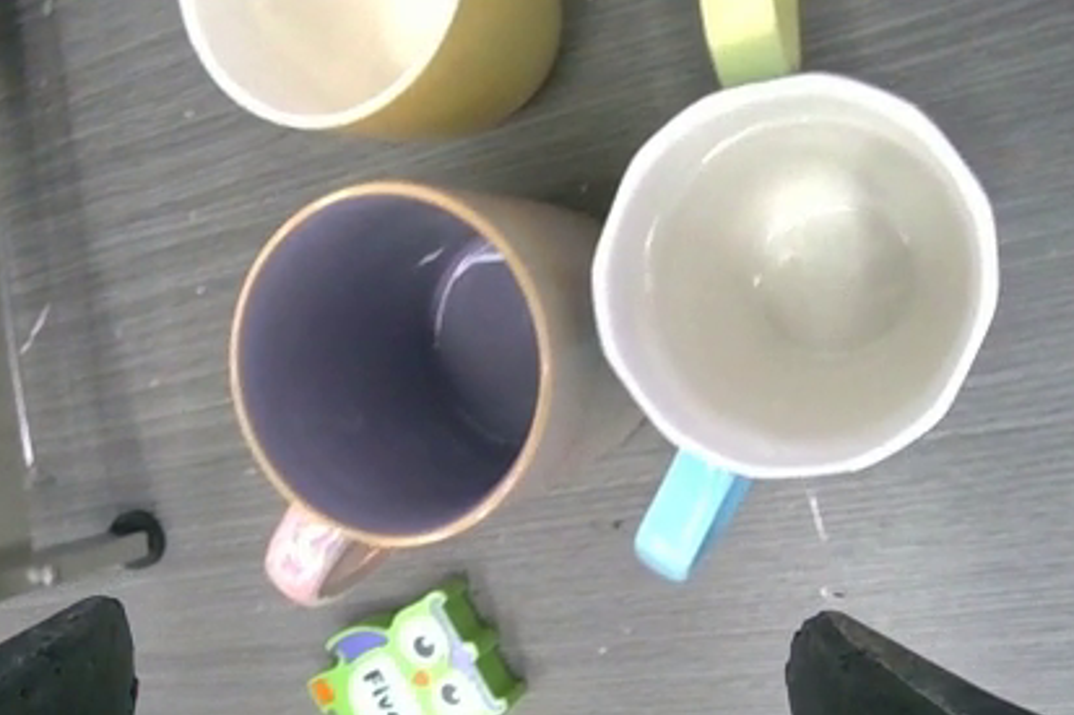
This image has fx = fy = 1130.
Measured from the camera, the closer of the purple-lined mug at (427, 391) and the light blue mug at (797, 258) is the light blue mug.
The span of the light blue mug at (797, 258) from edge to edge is 8.0 cm.
